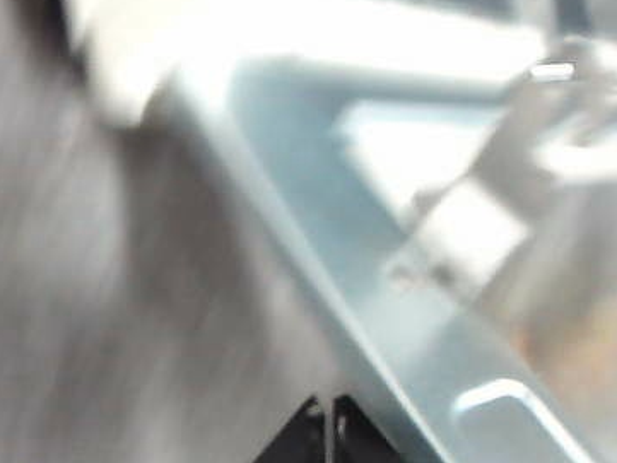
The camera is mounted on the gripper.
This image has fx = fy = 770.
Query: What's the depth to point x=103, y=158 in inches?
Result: 7.1
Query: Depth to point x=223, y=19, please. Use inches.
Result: 4.9
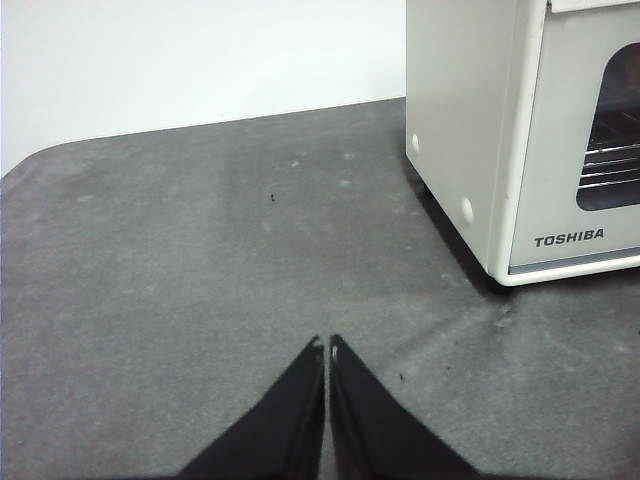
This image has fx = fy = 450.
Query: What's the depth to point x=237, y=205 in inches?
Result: 18.2
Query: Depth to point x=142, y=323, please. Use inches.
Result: 12.6
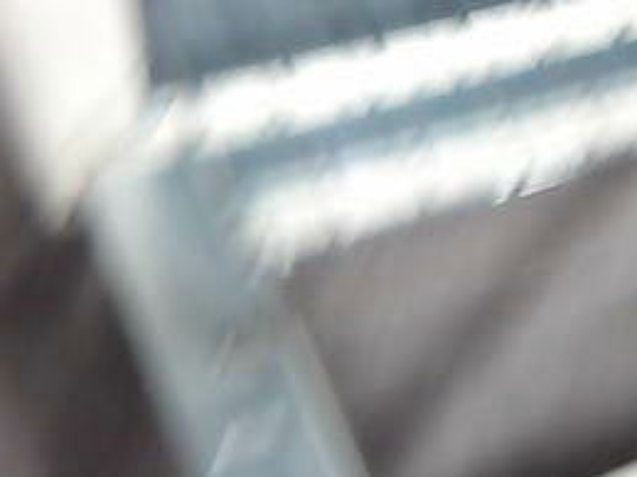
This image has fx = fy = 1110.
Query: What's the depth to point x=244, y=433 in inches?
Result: 10.7
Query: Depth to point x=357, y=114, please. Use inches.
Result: 12.4
